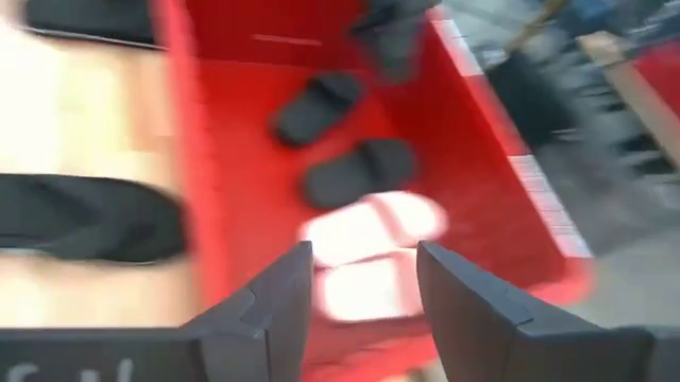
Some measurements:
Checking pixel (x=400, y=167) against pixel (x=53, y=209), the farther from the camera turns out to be pixel (x=400, y=167).
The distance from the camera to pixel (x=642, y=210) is 206.7 cm.
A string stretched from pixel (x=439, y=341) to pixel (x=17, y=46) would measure 65.2 cm.
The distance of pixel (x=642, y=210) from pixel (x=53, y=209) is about 274.9 cm.
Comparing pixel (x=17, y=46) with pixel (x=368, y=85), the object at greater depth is pixel (x=368, y=85).
